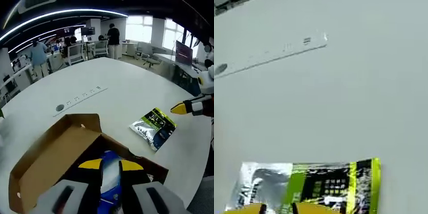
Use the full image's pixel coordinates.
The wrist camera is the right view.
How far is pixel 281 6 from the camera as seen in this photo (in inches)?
24.52

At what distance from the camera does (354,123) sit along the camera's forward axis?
247 millimetres

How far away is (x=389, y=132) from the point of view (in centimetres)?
22.5

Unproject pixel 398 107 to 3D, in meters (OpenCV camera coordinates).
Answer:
(0.093, 0.000, 0.244)

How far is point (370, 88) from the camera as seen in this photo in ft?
0.91

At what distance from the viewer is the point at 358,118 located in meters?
0.25

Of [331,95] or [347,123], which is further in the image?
[331,95]

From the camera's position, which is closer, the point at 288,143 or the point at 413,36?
the point at 288,143

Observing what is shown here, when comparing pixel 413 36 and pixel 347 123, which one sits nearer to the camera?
pixel 347 123

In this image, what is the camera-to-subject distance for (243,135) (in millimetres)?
284

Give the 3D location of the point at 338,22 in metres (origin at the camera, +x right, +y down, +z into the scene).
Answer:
(0.042, -0.177, 0.430)

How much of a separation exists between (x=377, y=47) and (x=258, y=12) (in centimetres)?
49.8

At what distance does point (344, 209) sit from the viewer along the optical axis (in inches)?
7.06

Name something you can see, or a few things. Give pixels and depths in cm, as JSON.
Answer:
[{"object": "green packet", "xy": [323, 184], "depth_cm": 20.2}]

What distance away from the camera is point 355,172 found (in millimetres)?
202

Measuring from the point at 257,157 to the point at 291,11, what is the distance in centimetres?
45.5

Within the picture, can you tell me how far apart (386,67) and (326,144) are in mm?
144

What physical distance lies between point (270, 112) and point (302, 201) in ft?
0.48
